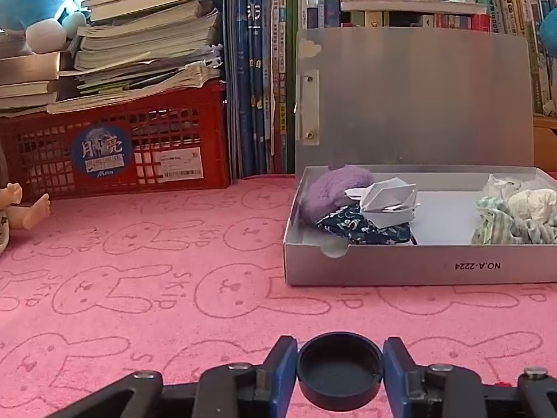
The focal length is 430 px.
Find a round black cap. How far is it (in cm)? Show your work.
Position in the image: (339, 371)
Edge pixels: (340, 332), (340, 411)
Size in the image = 411 - 332 = 79 px
Actual size: about 2.7 cm
Depth = focal length * actual size / size in the image = 430 * 2.7 / 79 = 14.7 cm
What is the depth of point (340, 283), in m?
0.326
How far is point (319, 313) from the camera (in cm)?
29.9
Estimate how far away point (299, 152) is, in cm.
53.6
